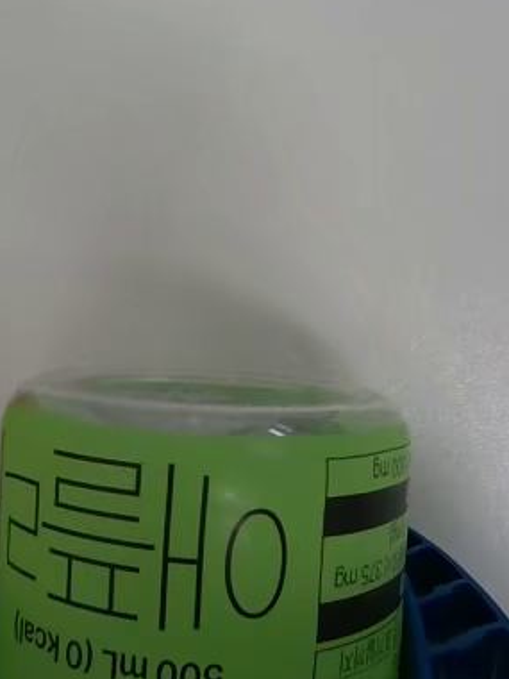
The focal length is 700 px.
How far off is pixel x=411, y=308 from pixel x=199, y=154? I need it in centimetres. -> Around 5.5 centimetres.
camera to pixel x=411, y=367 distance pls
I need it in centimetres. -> Around 14.4 centimetres.
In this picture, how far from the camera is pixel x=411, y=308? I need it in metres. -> Around 0.144 metres.
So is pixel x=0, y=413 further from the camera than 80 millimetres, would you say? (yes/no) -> Yes.
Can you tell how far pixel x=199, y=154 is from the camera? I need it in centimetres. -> Around 14.8 centimetres.
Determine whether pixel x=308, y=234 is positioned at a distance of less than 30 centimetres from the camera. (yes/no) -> Yes.
